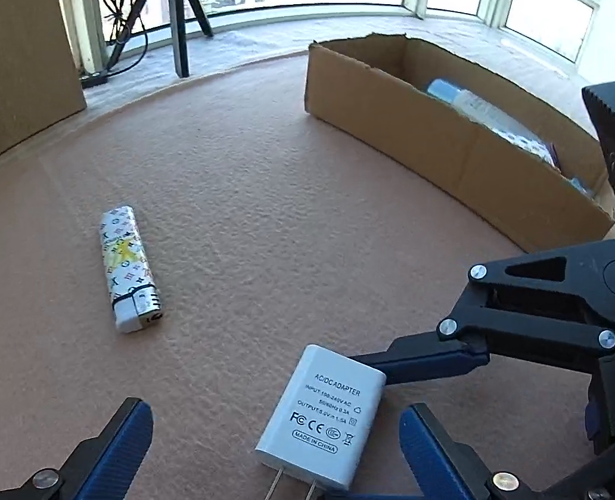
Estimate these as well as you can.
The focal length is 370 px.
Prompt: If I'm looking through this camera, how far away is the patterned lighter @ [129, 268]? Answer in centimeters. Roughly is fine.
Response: 16

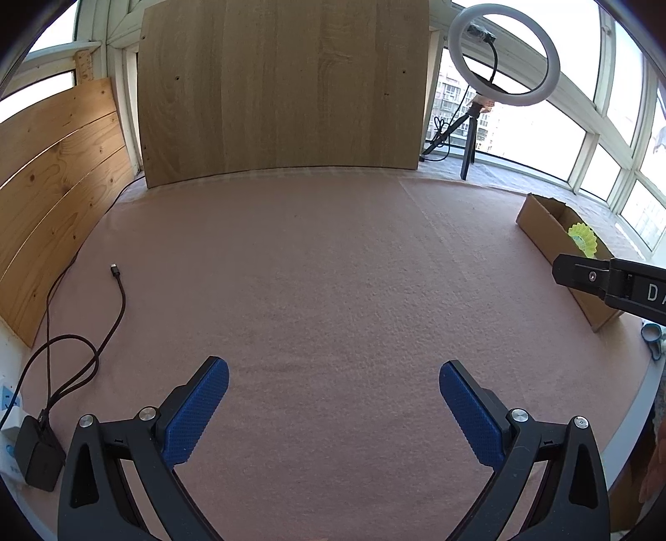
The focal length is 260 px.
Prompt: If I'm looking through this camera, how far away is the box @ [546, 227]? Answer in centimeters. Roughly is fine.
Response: 30

